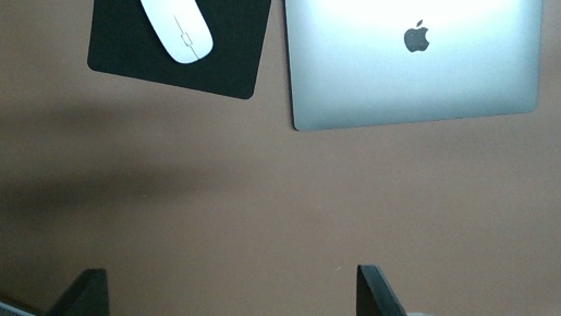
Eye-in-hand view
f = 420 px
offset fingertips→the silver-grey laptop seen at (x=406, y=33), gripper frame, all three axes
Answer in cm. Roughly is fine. Roughly 18 cm to the right, 13 cm up and 35 cm forward.
